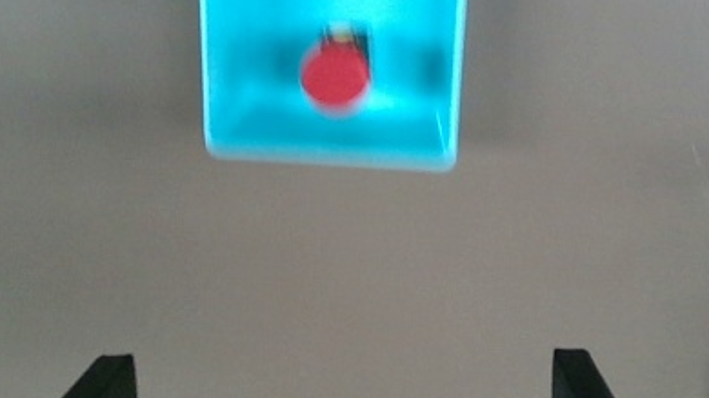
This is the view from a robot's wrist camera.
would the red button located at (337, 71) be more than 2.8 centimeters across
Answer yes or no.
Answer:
Yes.
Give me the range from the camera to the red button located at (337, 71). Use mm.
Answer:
385
